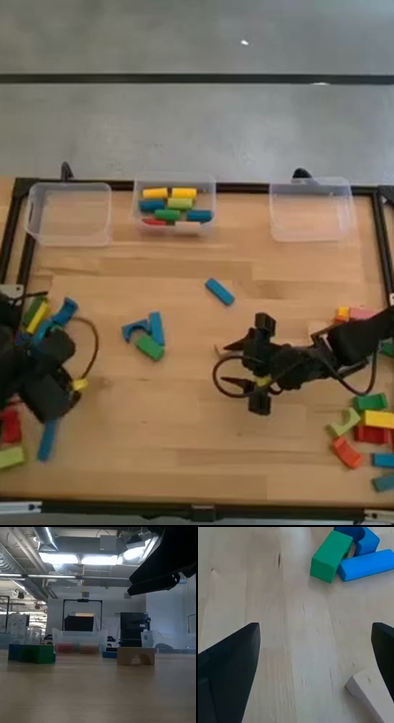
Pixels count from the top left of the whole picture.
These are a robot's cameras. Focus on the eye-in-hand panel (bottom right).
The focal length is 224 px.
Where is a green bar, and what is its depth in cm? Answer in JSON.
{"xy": [331, 556], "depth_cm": 26.3}
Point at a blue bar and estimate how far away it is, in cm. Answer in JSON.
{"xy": [368, 565], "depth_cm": 27.5}
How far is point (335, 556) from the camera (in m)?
0.263
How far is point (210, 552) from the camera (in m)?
0.308
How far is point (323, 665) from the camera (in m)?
0.216
